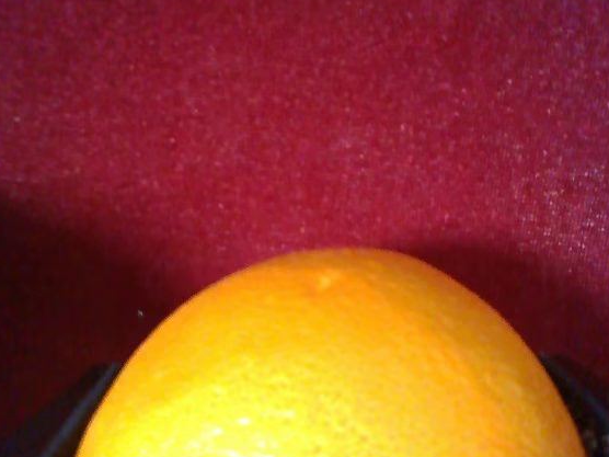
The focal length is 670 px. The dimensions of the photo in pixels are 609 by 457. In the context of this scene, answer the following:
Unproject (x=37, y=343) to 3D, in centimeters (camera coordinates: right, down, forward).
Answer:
(-6.2, 2.7, 15.7)

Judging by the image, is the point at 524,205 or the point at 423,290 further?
the point at 524,205

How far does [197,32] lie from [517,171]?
0.073m

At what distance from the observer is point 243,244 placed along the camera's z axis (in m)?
0.149

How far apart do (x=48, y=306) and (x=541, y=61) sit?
120mm

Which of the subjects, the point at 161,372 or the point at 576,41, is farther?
the point at 576,41

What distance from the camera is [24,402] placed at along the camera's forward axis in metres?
0.160

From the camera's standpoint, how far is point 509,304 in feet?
0.484

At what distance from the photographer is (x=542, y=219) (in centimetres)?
14.4

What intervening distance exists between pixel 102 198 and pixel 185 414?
0.088 m

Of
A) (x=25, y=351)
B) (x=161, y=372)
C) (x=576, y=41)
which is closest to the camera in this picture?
(x=161, y=372)

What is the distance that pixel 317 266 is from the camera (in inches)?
3.43

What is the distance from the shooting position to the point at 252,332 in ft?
0.251

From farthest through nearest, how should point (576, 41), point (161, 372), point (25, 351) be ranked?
point (25, 351), point (576, 41), point (161, 372)

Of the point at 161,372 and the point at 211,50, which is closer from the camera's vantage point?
the point at 161,372

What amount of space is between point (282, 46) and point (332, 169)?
0.028m

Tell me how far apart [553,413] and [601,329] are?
0.254 ft

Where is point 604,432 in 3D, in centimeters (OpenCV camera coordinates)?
(4.0, 2.8, 9.1)

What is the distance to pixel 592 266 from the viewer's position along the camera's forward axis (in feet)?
0.477

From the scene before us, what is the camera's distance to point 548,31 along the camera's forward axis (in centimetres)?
13.6

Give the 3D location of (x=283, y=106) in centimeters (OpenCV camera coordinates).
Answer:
(-0.5, -2.6, 14.2)

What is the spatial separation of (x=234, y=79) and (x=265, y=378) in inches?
3.37

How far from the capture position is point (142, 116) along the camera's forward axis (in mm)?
145
